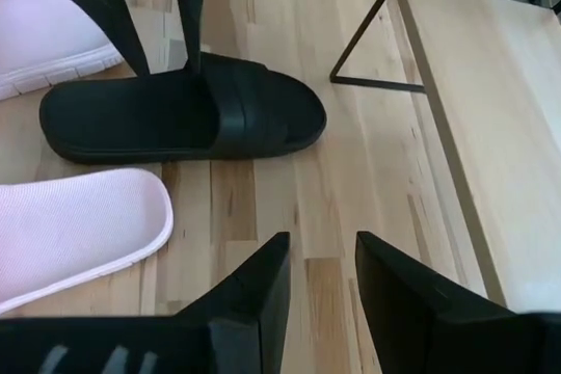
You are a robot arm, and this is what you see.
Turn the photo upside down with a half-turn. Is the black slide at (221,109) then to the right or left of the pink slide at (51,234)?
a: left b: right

a

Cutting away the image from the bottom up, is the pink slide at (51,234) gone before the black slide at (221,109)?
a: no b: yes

b

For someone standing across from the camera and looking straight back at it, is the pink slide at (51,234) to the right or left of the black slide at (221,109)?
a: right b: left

a

